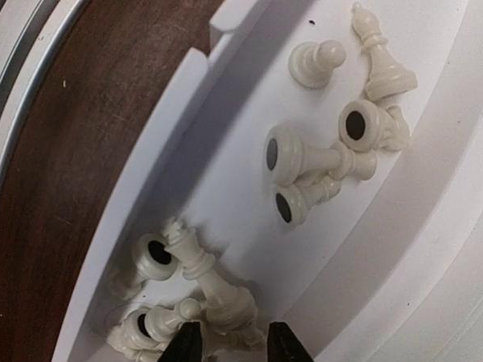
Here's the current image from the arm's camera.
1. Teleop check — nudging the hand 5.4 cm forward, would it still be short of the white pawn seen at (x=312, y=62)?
No.
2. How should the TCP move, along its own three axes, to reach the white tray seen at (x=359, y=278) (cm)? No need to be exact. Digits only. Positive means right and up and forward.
(+5, +2, +1)
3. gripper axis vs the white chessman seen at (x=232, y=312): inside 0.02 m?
Yes.
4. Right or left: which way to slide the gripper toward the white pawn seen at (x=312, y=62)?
right
